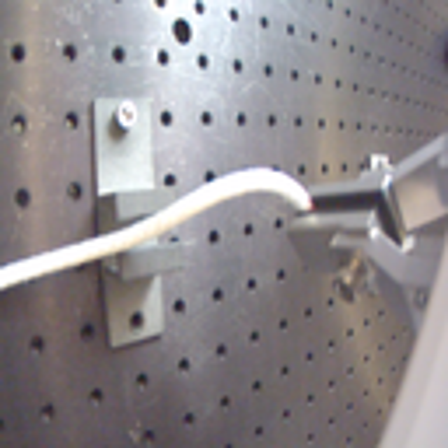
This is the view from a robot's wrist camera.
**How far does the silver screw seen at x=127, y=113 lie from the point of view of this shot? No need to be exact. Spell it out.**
Seventeen centimetres.

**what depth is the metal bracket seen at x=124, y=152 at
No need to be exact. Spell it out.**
Seventeen centimetres.

